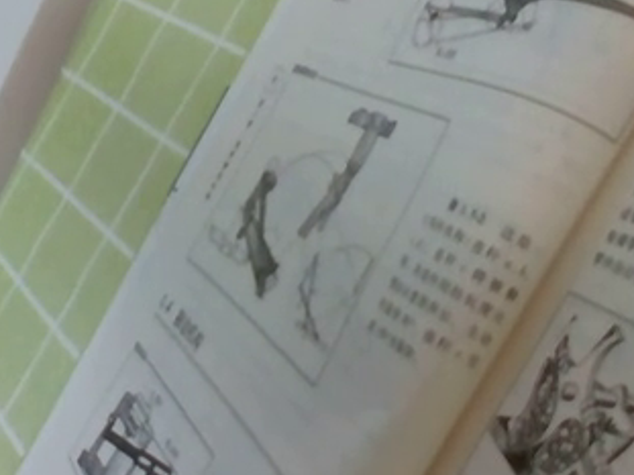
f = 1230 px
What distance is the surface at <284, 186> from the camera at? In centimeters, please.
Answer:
approx. 35.3 centimeters
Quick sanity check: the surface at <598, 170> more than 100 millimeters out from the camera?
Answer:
yes
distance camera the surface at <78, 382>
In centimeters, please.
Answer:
approx. 40.7 centimeters
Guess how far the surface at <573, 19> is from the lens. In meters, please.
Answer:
approx. 0.266 meters
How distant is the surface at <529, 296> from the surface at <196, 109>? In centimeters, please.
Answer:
approx. 20.2 centimeters
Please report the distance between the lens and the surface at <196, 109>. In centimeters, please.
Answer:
approx. 43.1 centimeters
